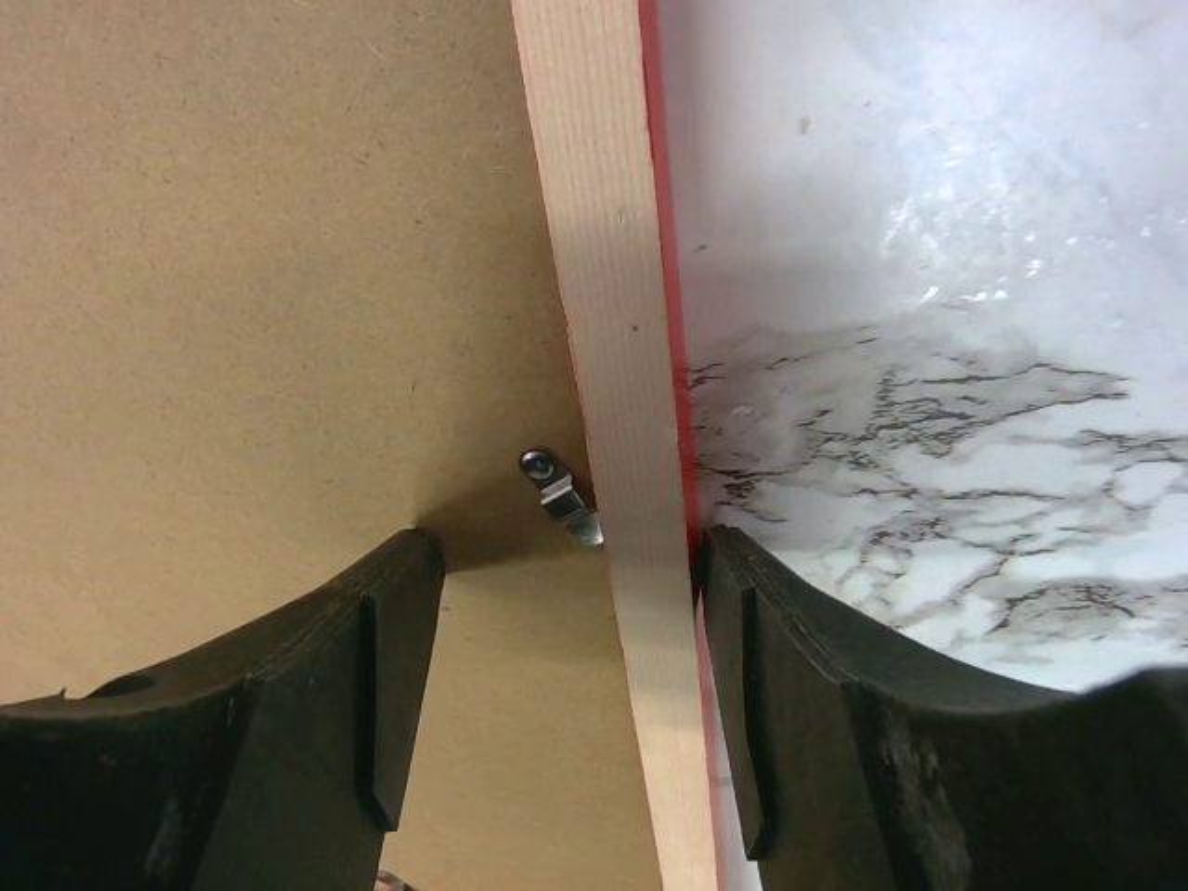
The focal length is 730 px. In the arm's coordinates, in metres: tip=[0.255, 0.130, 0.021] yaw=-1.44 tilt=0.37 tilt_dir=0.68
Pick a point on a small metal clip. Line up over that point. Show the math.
Small metal clip: pixel (542, 464)
Going straight down, the gripper lands at: (571, 538)
Offset right in the picture ~ -0.006 m
Offset up in the picture ~ 0.018 m
Picture right, in the arm's axes = (cos(yaw), sin(yaw)) = (cos(-1.44), sin(-1.44)) = (0.130, -0.991)
Picture up, in the arm's axes = (-sin(yaw), cos(yaw)) = (0.991, 0.130)
Move = offset right * picture right + offset up * picture up = -0.006 * (0.130, -0.991) + 0.018 * (0.991, 0.130) = (0.017, 0.008) m
Goal = tip + move = (0.255, 0.130) + (0.017, 0.008) = (0.272, 0.138) m
Length of the move = sqrt(0.017**2 + 0.008**2) = 0.019 m
Lined up before moving (within 0.02 m)? 0.019 < 0.02, so yes
